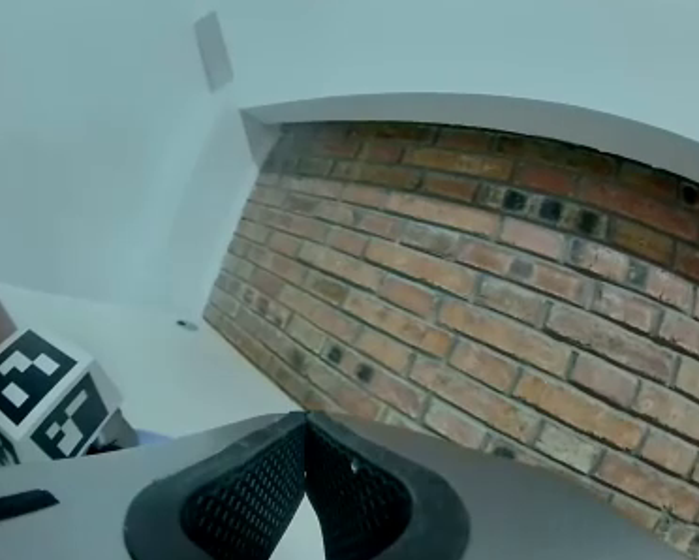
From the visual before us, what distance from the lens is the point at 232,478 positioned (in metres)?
0.063

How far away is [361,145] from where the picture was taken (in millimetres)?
640

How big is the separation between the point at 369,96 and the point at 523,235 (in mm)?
359

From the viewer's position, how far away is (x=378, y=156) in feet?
2.011

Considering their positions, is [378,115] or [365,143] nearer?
[378,115]

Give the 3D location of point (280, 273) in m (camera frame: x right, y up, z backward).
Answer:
(-0.170, 0.016, -0.695)

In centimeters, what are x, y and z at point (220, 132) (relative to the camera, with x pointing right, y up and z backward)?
(-33.5, 40.3, -66.5)

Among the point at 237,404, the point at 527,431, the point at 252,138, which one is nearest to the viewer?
the point at 527,431

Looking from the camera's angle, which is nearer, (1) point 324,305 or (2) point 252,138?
(1) point 324,305

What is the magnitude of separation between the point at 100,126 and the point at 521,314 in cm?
95.3

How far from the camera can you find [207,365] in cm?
58.6

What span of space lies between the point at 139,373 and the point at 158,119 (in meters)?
0.608

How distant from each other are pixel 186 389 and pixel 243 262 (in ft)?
1.316

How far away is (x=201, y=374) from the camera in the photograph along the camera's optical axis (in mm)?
545

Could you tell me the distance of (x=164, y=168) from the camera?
1.979ft

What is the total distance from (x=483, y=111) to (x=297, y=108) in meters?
0.394

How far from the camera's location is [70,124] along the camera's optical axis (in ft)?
1.370

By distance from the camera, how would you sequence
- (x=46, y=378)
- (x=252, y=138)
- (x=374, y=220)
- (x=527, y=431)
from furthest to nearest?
(x=252, y=138) > (x=374, y=220) > (x=527, y=431) > (x=46, y=378)

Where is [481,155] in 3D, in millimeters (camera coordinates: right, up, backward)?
(256, 233, -507)

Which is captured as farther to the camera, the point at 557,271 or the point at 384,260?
the point at 384,260

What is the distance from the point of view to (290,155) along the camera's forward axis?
751 mm

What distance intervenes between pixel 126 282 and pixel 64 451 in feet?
2.213

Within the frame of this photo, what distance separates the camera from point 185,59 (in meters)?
0.551
